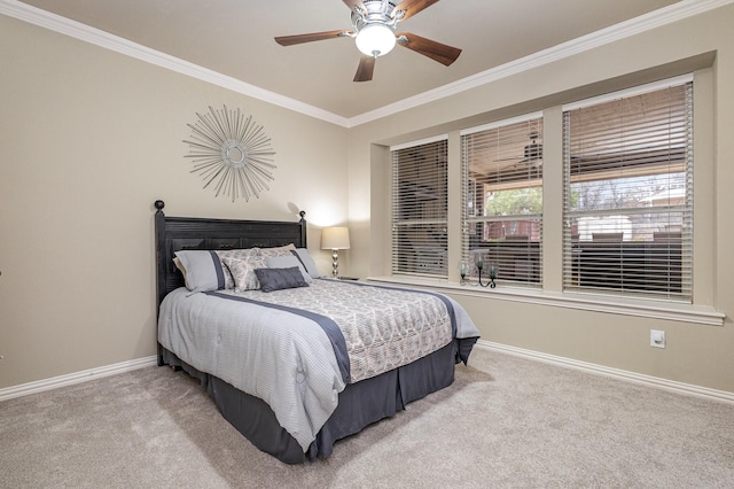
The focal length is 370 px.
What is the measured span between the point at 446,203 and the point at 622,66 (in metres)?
2.08

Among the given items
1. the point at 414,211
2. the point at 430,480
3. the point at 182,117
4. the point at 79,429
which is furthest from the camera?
the point at 414,211

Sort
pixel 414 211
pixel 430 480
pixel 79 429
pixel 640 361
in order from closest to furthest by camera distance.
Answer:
pixel 430 480
pixel 79 429
pixel 640 361
pixel 414 211

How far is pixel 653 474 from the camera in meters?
1.75

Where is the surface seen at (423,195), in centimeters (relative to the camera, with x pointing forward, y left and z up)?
(471, -72, 62)

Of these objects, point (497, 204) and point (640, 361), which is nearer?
point (640, 361)

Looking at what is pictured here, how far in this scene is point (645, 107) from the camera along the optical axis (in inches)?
121

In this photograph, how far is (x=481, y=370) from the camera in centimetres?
313

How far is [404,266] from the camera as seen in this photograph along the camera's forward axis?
4980 mm

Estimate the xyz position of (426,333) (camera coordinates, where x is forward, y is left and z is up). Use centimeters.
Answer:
(252, -40, -60)

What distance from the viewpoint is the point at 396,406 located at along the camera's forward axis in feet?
7.74

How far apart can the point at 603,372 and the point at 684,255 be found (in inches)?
43.5

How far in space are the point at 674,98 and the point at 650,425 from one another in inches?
96.8

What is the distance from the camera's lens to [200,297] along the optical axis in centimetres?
283

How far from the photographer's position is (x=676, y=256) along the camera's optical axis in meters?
2.93

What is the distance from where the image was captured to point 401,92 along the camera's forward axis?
4133 mm

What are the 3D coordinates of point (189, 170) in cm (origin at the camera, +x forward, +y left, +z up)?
(354, 169, 71)

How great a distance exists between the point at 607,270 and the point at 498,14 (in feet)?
7.54

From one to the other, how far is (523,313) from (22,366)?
405cm

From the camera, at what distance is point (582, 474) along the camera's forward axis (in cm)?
175

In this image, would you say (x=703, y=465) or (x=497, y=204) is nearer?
(x=703, y=465)

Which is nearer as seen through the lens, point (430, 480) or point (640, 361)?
point (430, 480)

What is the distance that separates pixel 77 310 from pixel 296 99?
9.82 feet
